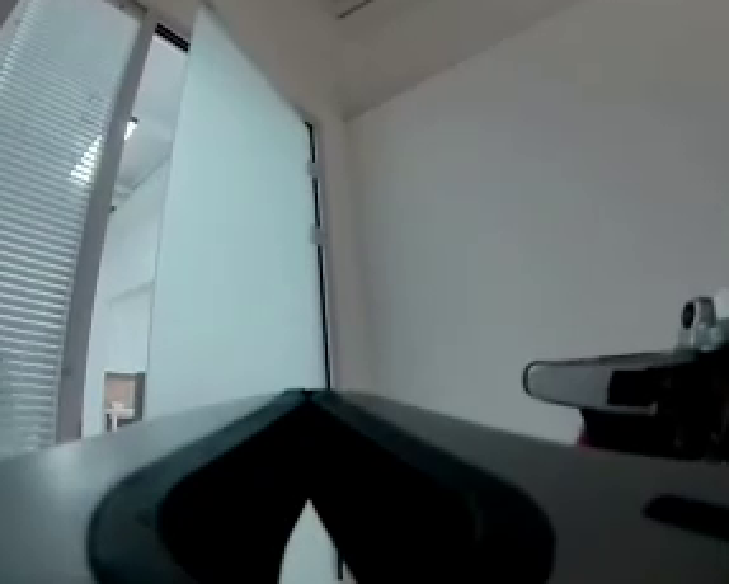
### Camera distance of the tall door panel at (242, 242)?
Depth: 1.00 m.

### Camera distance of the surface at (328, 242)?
Depth: 1.58 m.

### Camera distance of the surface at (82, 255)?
Depth: 0.74 m.

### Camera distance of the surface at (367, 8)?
Depth: 2.12 m.

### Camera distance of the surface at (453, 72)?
Depth: 1.62 m.

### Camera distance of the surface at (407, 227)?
Depth: 1.66 m.

